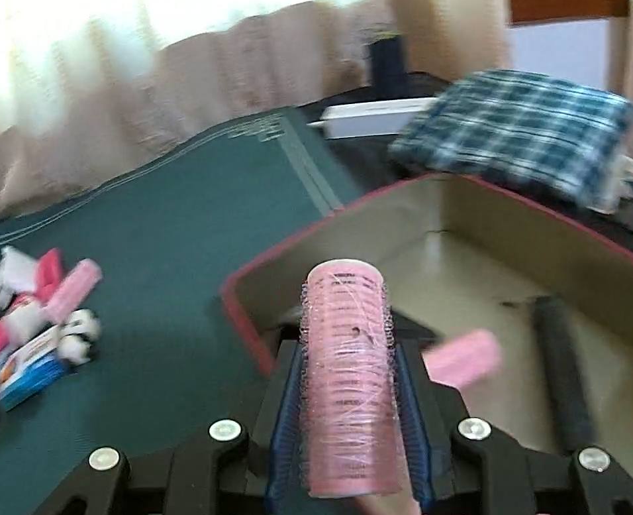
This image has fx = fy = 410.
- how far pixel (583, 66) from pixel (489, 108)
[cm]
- ~73.1 cm
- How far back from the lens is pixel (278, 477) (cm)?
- ~7.0 cm
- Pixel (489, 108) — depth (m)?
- ~0.334 m
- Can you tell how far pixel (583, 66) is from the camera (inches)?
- ~30.0 in
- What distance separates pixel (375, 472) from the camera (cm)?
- ~9.0 cm
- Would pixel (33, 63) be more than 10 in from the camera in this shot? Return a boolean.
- True
